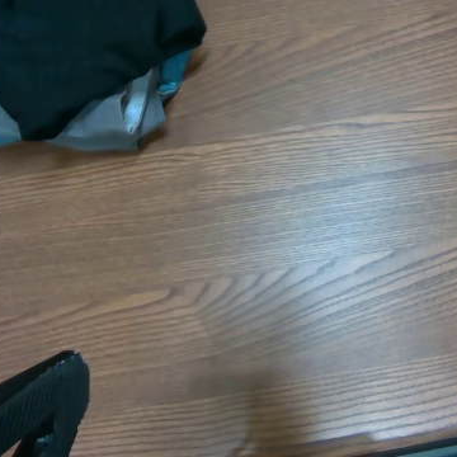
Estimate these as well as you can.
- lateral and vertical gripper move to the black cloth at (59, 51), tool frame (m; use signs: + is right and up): (-0.211, 0.054)
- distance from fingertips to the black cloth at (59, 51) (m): 0.405
